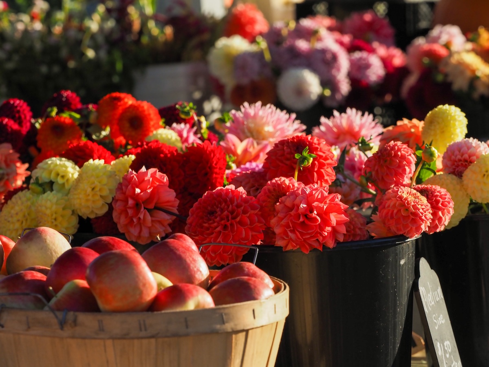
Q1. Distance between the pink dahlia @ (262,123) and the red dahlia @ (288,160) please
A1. 0.29 metres

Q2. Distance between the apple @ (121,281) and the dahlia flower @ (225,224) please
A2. 0.26 metres

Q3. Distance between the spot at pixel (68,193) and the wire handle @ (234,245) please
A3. 0.34 metres

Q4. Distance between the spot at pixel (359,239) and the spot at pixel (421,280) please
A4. 0.12 metres

